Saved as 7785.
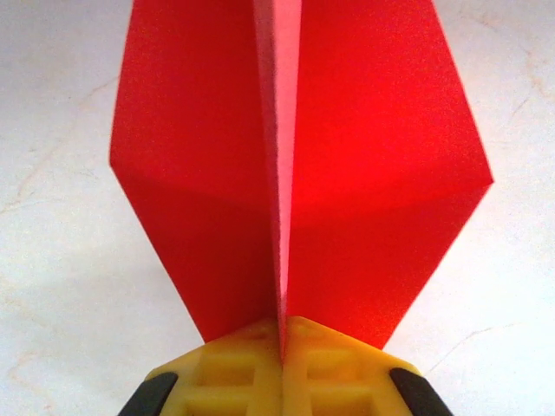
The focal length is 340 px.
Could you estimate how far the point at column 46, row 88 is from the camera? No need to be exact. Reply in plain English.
In this image, the depth of the point at column 46, row 88 is roughly 10 cm.
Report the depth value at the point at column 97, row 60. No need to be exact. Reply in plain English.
In camera coordinates, the point at column 97, row 60 has a depth of 9 cm.
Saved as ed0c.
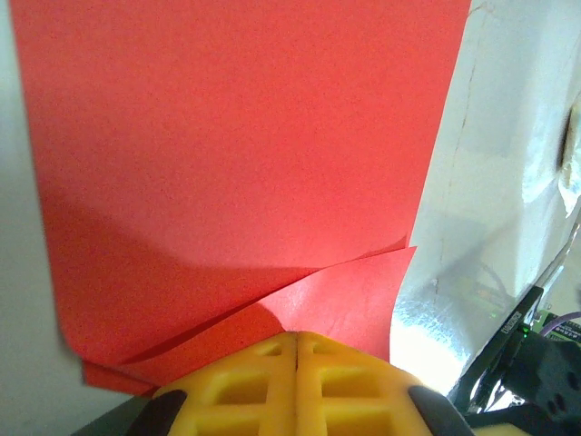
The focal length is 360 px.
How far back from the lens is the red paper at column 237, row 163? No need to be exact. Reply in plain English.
Judging by eye, the red paper at column 237, row 163 is 6 cm from the camera.
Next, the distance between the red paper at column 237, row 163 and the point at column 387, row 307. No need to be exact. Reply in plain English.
The distance separating the red paper at column 237, row 163 and the point at column 387, row 307 is roughly 9 cm.
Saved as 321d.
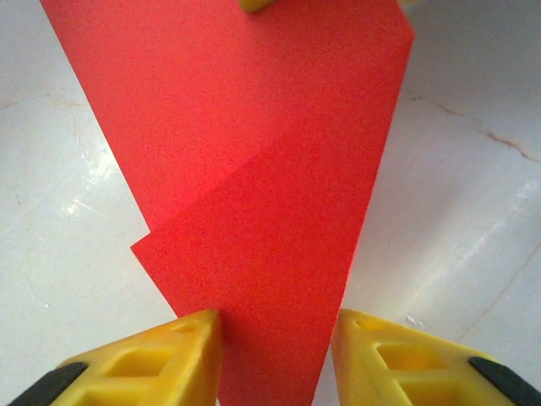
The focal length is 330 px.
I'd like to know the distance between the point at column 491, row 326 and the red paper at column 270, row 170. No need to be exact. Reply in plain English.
Going straight from the point at column 491, row 326 to the red paper at column 270, row 170 covers 8 cm.
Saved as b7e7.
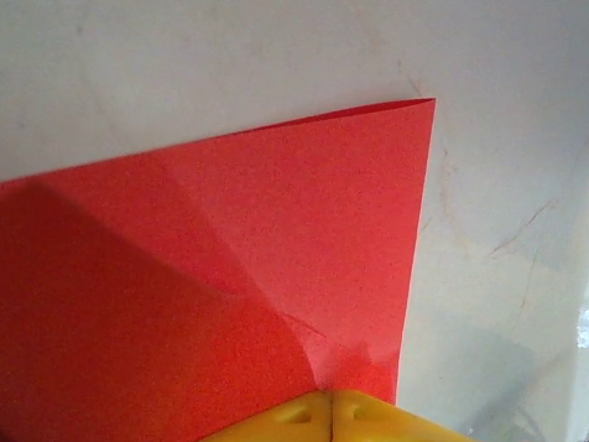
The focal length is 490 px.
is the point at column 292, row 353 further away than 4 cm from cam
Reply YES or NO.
YES
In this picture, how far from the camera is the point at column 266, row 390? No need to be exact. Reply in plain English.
The estimated depth of the point at column 266, row 390 from the camera is 8 cm.
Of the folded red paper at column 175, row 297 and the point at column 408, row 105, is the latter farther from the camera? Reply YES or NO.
YES
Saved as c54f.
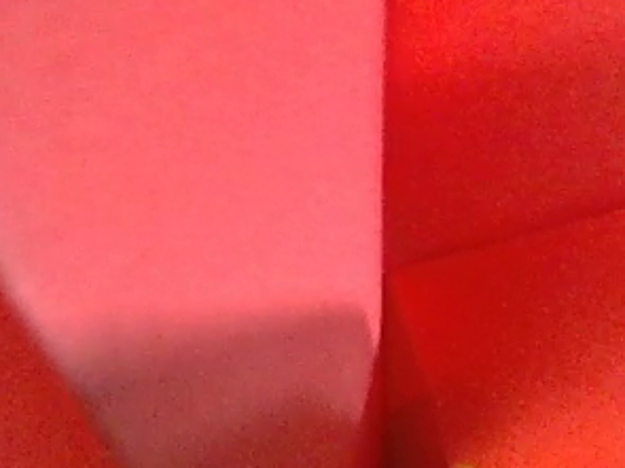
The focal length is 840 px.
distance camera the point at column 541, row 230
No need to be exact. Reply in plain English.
The z-distance from the camera to the point at column 541, row 230 is 8 cm.
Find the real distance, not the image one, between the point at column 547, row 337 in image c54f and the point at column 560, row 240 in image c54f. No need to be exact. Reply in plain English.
The real-world distance between the point at column 547, row 337 in image c54f and the point at column 560, row 240 in image c54f is approximately 1 cm.
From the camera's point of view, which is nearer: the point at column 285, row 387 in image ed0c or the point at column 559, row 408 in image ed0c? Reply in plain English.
Between the point at column 285, row 387 in image ed0c and the point at column 559, row 408 in image ed0c, the one more in the foreground is the point at column 285, row 387 in image ed0c.
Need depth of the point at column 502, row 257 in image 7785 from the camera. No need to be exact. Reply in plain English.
Along the camera's viewing axis, the point at column 502, row 257 in image 7785 is 12 cm out.
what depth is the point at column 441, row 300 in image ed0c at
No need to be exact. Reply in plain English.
The depth at the point at column 441, row 300 in image ed0c is 18 cm.
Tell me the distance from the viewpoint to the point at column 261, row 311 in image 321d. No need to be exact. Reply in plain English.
The range from the camera to the point at column 261, row 311 in image 321d is 10 cm.
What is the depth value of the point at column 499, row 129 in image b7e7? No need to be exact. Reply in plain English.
The point at column 499, row 129 in image b7e7 has a depth from the camera of 11 cm.
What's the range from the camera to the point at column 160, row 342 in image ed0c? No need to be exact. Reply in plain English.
The point at column 160, row 342 in image ed0c has a depth from the camera of 7 cm.
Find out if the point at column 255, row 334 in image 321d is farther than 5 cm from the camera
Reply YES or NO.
YES
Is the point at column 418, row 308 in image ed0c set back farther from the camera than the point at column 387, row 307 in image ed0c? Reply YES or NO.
YES
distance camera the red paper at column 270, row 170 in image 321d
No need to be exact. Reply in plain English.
The red paper at column 270, row 170 in image 321d is at a depth of 10 cm.
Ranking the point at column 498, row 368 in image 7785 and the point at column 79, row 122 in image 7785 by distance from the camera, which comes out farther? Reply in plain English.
Checking the point at column 498, row 368 in image 7785 against the point at column 79, row 122 in image 7785, the farther from the camera turns out to be the point at column 498, row 368 in image 7785.
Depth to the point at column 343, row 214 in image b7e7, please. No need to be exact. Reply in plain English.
Seen from the camera, the point at column 343, row 214 in image b7e7 lies at a depth of 8 cm.
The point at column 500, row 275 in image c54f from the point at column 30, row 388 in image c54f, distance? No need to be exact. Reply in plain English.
A string stretched from the point at column 500, row 275 in image c54f to the point at column 30, row 388 in image c54f would measure 5 cm.
